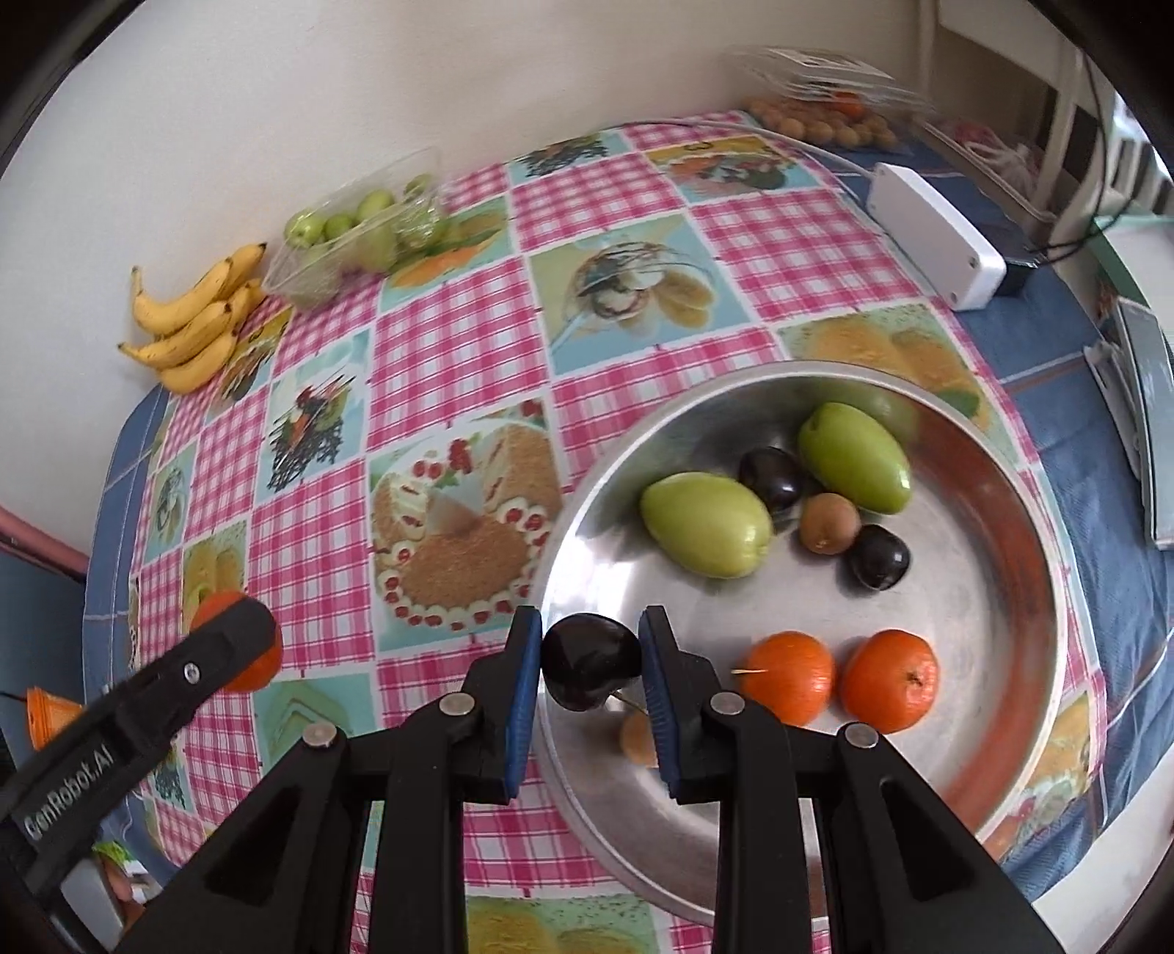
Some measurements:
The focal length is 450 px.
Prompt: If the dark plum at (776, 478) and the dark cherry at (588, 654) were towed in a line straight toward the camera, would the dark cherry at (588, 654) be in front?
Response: Yes

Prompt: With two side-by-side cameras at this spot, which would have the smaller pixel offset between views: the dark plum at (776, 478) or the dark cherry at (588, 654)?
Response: The dark plum

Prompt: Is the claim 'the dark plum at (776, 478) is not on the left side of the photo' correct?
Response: Yes

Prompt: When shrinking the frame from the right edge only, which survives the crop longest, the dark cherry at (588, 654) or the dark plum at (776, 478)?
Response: The dark cherry

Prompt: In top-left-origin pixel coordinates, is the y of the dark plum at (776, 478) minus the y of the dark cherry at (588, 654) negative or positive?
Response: Negative

